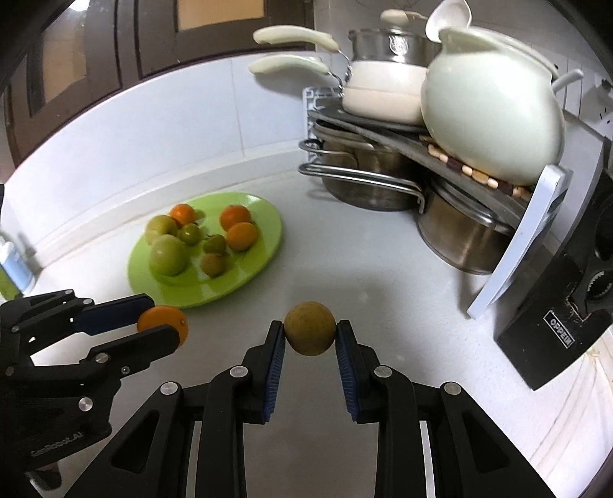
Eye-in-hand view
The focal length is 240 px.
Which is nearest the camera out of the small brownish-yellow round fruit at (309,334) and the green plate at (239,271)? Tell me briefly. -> Closer: the small brownish-yellow round fruit
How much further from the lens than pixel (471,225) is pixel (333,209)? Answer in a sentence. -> I'd say 13.7 centimetres.
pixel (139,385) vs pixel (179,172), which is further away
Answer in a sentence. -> Pixel (179,172) sits farther back.
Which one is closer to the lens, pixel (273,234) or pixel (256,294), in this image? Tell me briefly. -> Pixel (256,294), by the look of it.
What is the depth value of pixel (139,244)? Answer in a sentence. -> I'd say 28.1 centimetres.
